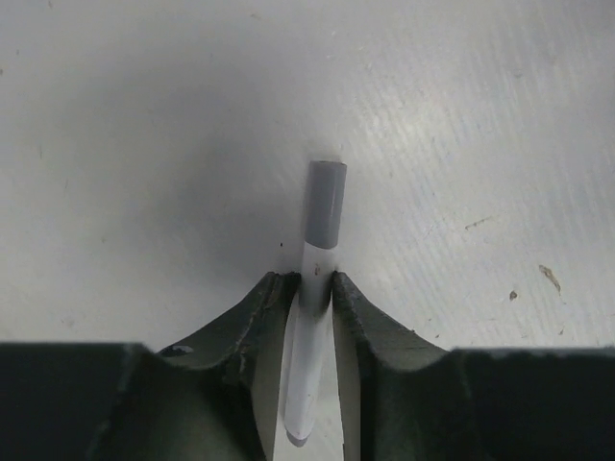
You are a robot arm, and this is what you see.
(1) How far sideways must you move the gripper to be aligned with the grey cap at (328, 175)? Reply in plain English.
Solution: The left/right displacement of the grey cap at (328, 175) relative to the tool tip is 0.7 centimetres to the right.
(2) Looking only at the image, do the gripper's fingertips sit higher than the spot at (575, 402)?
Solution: Yes.
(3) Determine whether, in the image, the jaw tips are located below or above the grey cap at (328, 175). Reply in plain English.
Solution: The jaw tips appear below the grey cap at (328, 175) in the image.
